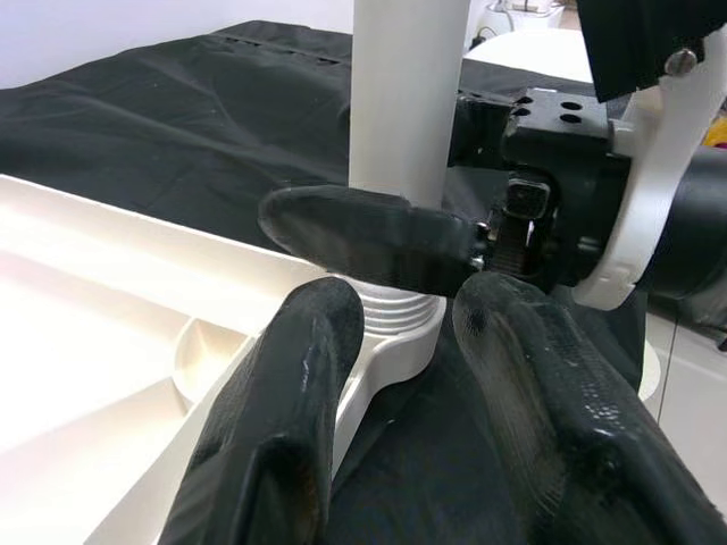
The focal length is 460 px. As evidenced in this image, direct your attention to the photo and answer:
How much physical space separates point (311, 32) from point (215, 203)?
0.414m

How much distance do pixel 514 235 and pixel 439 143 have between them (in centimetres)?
3.6

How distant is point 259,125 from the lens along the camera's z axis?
0.409m

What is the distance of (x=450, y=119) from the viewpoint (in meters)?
0.138

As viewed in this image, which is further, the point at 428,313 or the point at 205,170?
the point at 205,170

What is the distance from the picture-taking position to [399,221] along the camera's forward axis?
0.122m

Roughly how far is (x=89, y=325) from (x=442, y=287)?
0.175 meters

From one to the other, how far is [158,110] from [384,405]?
371 millimetres

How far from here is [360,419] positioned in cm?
19.2

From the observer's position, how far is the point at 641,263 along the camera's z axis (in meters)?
0.120

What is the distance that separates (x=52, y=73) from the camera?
468mm

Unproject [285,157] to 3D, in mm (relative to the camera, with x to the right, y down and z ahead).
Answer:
(-65, -91, 359)

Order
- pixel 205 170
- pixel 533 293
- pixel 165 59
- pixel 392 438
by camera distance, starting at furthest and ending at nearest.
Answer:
pixel 165 59 > pixel 205 170 > pixel 392 438 > pixel 533 293

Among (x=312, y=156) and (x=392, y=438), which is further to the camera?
(x=312, y=156)

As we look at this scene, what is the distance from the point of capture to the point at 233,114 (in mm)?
430

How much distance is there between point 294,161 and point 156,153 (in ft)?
0.375

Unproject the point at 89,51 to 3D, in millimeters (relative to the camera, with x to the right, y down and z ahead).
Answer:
(-302, -239, 489)

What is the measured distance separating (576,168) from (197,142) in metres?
0.332

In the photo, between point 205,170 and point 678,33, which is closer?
point 678,33

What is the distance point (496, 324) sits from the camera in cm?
7.7

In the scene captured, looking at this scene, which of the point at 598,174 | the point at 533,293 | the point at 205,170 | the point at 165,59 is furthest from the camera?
the point at 165,59

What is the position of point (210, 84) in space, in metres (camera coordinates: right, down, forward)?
(-0.167, -0.200, 0.483)

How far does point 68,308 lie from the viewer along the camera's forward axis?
21.9cm
